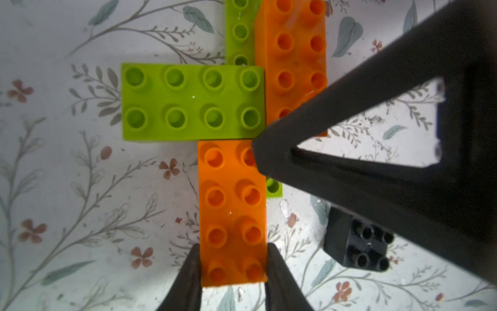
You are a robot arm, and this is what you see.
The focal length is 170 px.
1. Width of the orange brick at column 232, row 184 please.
Approximately 3.1 cm
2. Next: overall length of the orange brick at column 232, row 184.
Approximately 6.4 cm
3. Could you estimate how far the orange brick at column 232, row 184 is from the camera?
Approximately 8.2 cm
